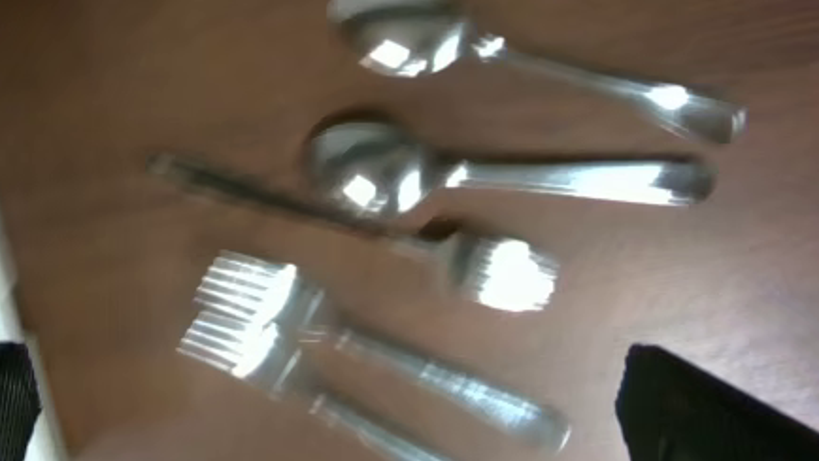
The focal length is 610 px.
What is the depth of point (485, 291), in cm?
29.4
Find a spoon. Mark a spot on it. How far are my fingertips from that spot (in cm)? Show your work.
Where the fingertips would meet: at (319, 374), depth ~ 9.5 cm
Spoon: at (374, 170), depth ~ 29.5 cm
Ahead = object depth - fingertip depth = 29.5 - 9.5 = 20.0 cm
Right of the fingertips ~ 2.6 cm
Down from the fingertips ~ -2.4 cm
Total distance = sqrt(ahead**2 + right**2 + down**2) = sqrt(20.0**2 + 2.6**2 + (-2.4)**2) = 20.3 cm
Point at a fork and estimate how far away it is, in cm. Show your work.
Location: (253, 290)
Edges: (209, 269), (566, 419)
Span in the image = sqrt((566 - 209)**2 + (419 - 269)**2) = 387 px
Physical span ~ 18.9 cm
Depth = focal length * physical span / span in the image = 610 * 18.9 / 387 = 29.8 cm
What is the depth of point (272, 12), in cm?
29.4
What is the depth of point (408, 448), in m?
0.30
